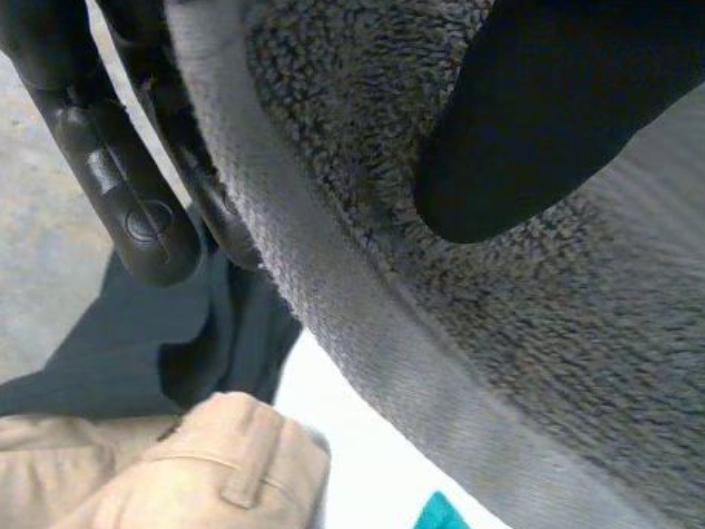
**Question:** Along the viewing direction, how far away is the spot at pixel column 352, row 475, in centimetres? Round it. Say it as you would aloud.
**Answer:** Thirty centimetres

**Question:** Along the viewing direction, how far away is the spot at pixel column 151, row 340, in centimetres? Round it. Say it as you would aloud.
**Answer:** Thirty-eight centimetres

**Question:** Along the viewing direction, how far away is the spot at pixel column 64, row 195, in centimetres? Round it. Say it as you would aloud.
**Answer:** Fifty-six centimetres

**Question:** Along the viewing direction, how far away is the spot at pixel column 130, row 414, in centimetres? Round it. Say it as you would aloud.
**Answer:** Thirty-five centimetres

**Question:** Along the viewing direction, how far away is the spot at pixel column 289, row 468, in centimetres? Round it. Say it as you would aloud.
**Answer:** Twenty-nine centimetres

